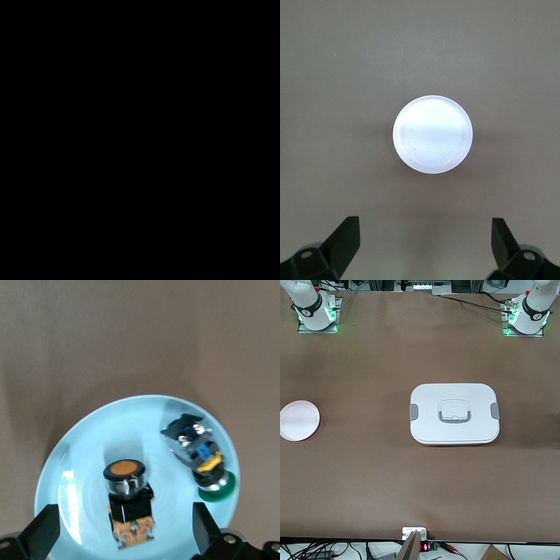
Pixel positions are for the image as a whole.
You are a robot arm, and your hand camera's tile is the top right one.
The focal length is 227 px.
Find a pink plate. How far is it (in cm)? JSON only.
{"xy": [431, 133], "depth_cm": 53.9}
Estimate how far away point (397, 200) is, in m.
0.571
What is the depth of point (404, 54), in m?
0.500
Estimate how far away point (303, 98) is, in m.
0.507
